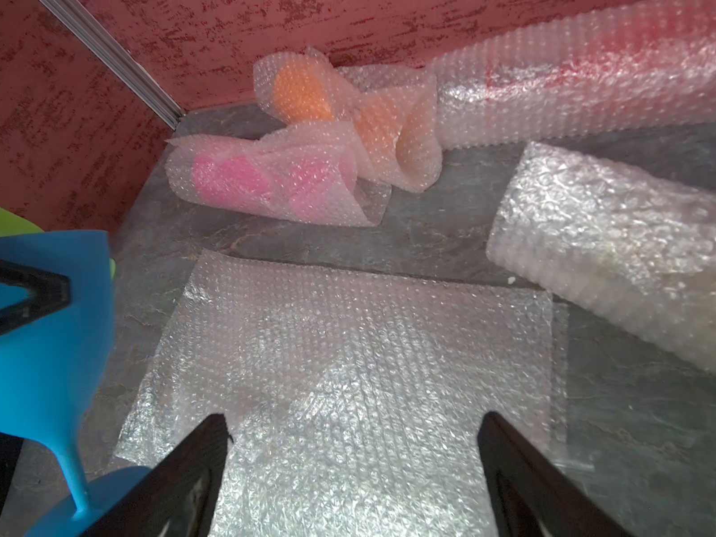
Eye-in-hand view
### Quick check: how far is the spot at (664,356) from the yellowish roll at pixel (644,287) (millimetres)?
Roughly 73 mm

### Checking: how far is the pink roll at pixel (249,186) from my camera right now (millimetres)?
Roughly 349 mm

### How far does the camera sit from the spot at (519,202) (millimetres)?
Roughly 217 mm

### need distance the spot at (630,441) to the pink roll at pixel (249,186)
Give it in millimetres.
Roughly 395 mm

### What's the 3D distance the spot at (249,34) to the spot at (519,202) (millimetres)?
Roughly 492 mm

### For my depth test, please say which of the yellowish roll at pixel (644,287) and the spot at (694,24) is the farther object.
The spot at (694,24)

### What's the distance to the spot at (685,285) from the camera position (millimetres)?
Roughly 175 mm

